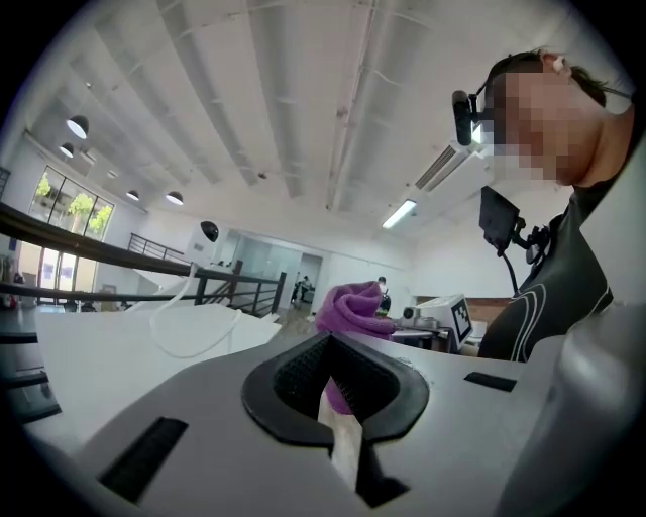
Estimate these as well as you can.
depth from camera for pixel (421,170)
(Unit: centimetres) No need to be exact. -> 250 cm
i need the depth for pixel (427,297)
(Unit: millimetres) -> 3687 mm
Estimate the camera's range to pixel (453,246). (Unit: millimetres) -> 3162 mm
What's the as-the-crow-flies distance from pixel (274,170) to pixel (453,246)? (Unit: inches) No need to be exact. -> 206 in
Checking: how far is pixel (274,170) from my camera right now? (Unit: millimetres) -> 3886 mm
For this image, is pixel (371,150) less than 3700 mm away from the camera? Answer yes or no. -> yes
